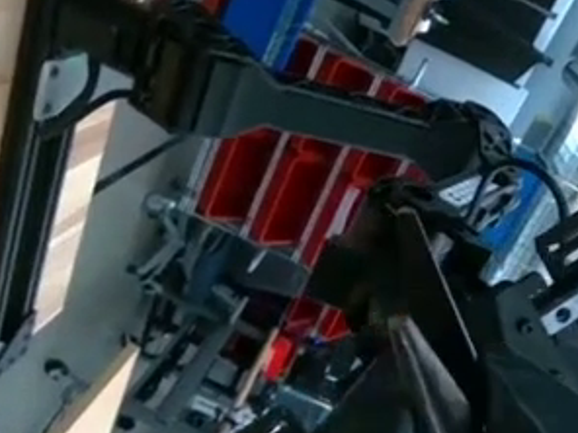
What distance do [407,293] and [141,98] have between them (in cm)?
31.0

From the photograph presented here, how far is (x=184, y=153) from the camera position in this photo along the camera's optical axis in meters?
3.803

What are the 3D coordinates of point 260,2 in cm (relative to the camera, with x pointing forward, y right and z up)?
(246.7, -9.5, 80.4)

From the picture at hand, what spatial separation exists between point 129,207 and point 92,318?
0.695 metres

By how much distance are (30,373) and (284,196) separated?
1560 millimetres

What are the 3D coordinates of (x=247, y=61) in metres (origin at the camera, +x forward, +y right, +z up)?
(0.476, -0.028, 0.112)

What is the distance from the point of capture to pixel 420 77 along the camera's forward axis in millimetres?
4110

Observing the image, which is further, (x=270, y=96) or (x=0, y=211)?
(x=0, y=211)

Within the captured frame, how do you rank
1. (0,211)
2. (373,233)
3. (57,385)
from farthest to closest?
(57,385), (0,211), (373,233)

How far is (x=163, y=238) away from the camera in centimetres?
395.6

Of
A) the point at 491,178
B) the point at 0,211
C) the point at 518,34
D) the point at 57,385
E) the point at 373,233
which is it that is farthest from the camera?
the point at 518,34

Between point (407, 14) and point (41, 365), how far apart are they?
2.379 metres

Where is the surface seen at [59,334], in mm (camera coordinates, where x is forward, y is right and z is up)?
(3263, -1118, -590)

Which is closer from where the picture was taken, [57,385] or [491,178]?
[491,178]

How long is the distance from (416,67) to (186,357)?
2385 mm

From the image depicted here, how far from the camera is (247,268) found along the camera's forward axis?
3.958 m

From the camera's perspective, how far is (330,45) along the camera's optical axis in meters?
3.530

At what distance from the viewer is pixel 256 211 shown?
3.642 m

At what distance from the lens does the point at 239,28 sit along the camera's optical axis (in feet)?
8.229

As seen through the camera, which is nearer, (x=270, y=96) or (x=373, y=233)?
(x=373, y=233)

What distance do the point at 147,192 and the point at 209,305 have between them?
0.941 metres

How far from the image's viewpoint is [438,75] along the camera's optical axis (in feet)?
13.431

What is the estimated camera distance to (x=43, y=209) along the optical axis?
0.626m
